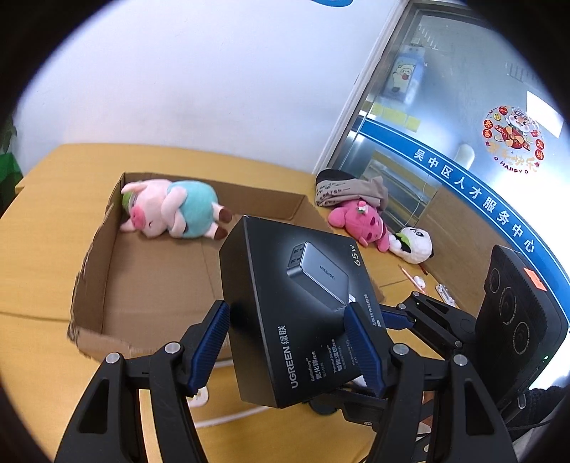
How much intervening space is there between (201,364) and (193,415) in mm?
182

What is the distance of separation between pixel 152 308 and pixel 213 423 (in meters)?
0.165

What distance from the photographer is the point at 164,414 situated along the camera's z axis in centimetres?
4.2

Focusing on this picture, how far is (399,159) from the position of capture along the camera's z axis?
86.5 centimetres

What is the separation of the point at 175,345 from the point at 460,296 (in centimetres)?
94.3

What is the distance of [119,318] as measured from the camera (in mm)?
207

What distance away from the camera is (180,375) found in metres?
0.062

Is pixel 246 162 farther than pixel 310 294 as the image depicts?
Yes

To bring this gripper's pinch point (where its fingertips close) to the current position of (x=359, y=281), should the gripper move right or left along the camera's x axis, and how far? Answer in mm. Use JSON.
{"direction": "right", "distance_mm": 46}

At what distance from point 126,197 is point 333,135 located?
3.462 feet

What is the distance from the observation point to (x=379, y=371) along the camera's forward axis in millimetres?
65

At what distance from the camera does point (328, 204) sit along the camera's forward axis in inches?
31.25

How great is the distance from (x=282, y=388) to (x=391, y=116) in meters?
1.188

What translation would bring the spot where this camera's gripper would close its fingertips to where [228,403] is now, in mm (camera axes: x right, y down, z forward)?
(-66, 146, 68)

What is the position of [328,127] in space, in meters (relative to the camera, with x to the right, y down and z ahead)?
(0.225, -0.626, 1.009)

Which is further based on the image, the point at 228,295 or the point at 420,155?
the point at 420,155

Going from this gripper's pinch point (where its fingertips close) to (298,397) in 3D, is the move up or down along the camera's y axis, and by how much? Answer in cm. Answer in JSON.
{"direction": "down", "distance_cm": 3.3}

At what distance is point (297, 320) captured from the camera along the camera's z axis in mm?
100

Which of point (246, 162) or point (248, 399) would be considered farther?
point (246, 162)

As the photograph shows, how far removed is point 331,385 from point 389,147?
1.094m

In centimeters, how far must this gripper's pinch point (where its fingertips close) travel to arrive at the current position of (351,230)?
58.2

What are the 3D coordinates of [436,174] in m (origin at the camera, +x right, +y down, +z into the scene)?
(0.629, -0.301, 0.719)

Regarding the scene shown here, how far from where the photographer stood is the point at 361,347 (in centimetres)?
8.4

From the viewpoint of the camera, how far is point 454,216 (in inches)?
26.32

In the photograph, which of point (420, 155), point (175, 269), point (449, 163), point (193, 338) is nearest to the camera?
point (193, 338)

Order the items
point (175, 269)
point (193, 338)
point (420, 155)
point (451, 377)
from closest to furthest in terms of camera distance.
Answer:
point (451, 377)
point (193, 338)
point (175, 269)
point (420, 155)

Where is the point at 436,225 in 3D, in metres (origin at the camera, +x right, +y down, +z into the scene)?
(0.620, -0.085, 0.742)
